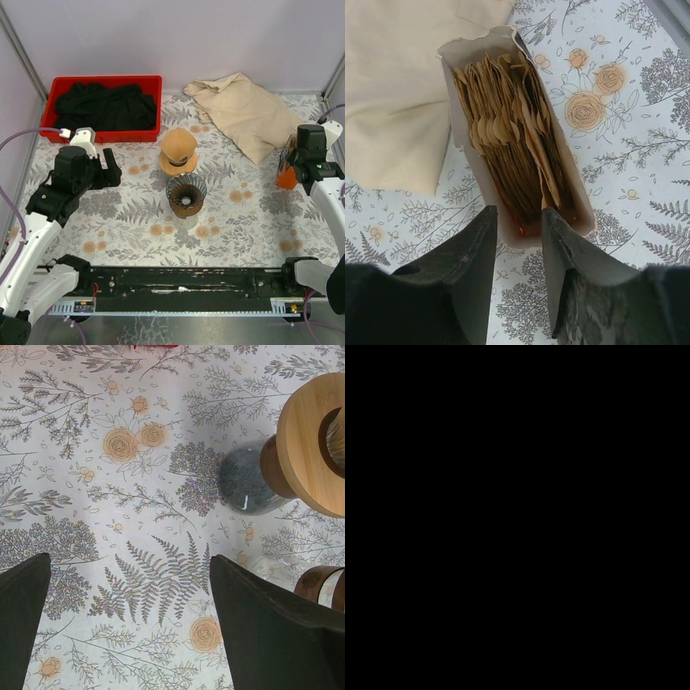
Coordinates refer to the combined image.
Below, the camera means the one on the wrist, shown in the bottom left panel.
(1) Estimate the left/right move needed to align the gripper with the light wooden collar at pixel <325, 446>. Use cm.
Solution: 15.1 right
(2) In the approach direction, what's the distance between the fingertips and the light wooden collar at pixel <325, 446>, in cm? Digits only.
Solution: 11.8
